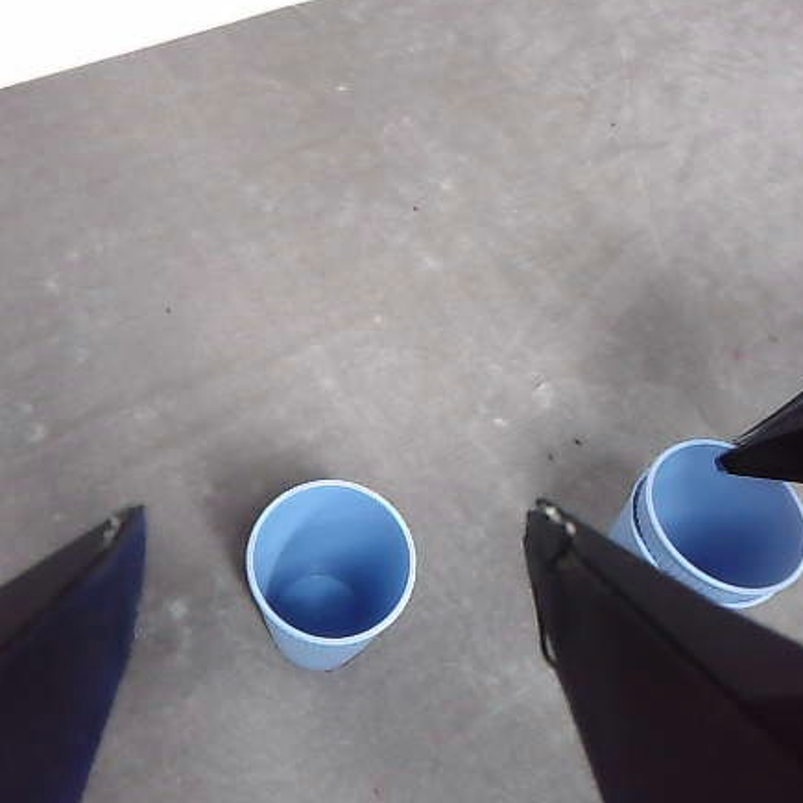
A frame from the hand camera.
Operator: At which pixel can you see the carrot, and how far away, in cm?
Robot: Not in frame
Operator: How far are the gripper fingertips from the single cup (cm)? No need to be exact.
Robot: 39 centimetres
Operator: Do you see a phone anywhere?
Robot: No
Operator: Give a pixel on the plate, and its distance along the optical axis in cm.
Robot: Not found
